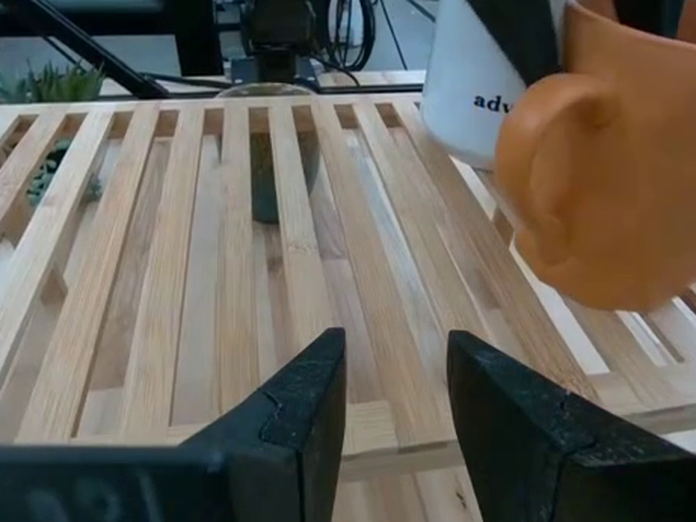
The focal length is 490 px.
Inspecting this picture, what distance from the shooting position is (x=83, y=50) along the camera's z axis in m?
0.56

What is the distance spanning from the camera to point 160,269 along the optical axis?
202mm

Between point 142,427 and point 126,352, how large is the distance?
0.109ft

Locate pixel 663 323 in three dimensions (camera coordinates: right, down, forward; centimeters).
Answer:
(12.3, 2.4, 18.9)

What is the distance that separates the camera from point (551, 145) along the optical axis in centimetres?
15.4

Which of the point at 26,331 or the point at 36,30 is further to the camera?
the point at 36,30

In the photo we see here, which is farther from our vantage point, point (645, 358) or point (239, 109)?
point (239, 109)

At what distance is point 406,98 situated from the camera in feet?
1.14

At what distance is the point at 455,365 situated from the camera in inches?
4.03

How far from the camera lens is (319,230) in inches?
9.14

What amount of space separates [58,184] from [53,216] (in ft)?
0.09

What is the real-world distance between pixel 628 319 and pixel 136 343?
18.5cm

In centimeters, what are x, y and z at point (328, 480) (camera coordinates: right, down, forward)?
(-0.4, 4.0, 8.9)

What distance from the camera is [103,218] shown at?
22.6 centimetres

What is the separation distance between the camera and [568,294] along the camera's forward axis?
196mm

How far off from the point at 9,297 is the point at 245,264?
0.09 meters

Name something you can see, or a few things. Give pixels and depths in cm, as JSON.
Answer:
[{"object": "white mug", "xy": [474, 74], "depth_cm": 23.2}]

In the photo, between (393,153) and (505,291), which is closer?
(505,291)
